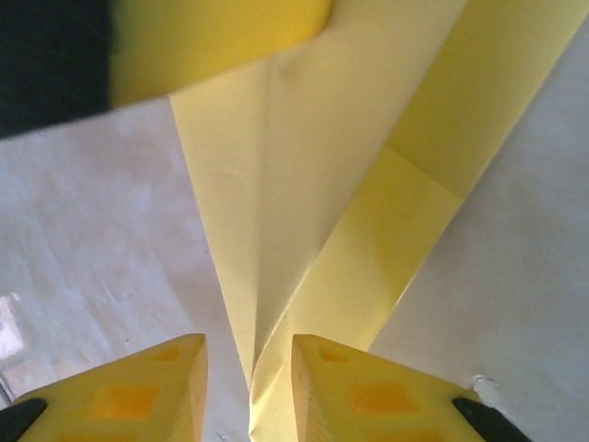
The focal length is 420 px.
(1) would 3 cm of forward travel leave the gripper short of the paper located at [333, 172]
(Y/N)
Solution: N
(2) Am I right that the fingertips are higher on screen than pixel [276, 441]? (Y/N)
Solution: Y
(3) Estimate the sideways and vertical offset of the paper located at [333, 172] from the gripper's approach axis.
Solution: right: 18 mm, up: 37 mm
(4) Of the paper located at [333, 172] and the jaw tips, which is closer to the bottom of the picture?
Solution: the jaw tips
